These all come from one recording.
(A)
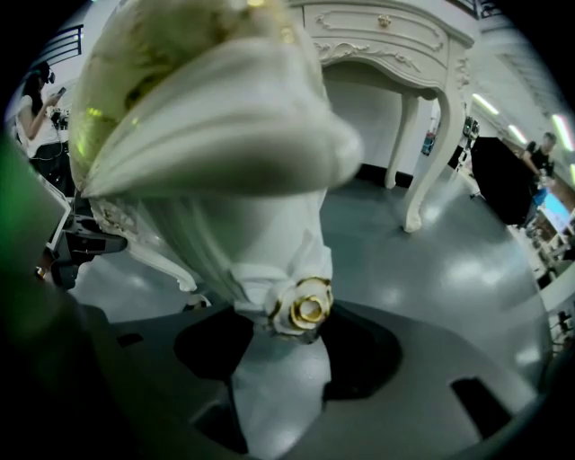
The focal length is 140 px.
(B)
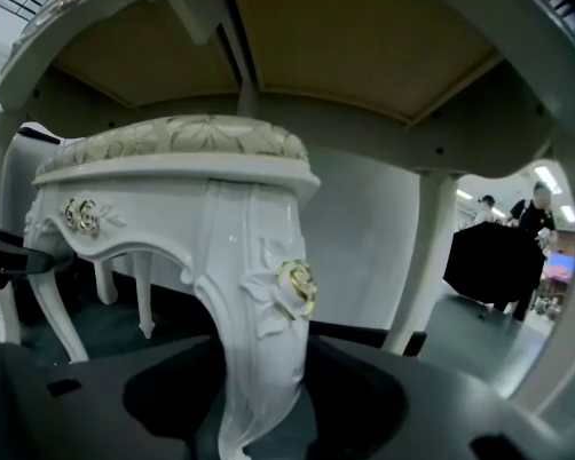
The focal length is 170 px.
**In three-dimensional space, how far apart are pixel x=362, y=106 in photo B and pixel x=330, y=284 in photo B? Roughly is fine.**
Estimated: 407mm.

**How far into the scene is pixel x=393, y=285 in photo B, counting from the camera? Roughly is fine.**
It's about 438mm away.

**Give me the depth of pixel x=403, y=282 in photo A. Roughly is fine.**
348mm or so.

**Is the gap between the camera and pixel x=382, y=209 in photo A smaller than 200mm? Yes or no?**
No

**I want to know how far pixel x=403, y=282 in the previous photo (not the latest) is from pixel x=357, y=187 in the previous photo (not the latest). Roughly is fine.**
Around 550mm.

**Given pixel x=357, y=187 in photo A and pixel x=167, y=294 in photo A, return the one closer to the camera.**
The closer one is pixel x=167, y=294 in photo A.

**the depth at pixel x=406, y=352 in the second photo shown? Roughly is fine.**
427mm from the camera.

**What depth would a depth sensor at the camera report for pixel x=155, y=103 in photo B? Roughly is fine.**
About 306mm.

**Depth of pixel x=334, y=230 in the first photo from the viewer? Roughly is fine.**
Maybe 511mm.

